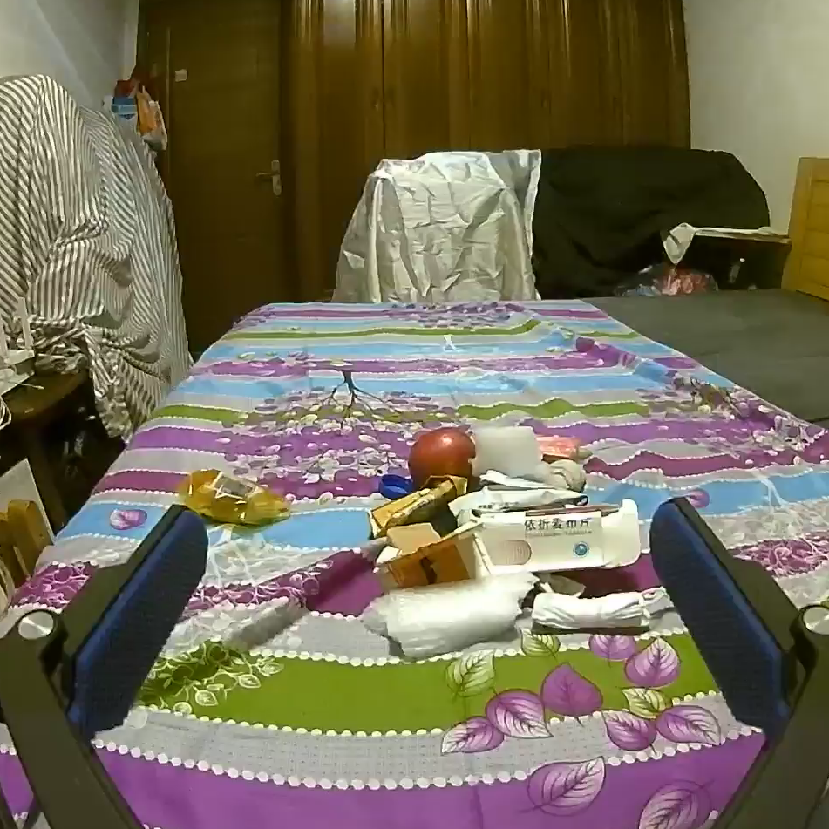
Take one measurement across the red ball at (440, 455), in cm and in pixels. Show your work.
Actual size ≈ 6.6 cm
Edge pixels: (408, 462), (475, 449)
Size in pixels = √((475 - 408)² + (462 - 449)²) = 68 px
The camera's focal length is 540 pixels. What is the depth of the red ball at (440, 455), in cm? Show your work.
Depth = focal length · actual size / size in pixels = 540 · 6.6 / 68 = 52.4 cm
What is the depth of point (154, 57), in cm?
218.5
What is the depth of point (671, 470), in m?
0.55
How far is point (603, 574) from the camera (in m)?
0.38
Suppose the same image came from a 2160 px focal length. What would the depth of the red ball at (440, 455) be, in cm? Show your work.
Depth = focal length · actual size / size in pixels = 2160 · 6.6 / 68 = 209.6 cm
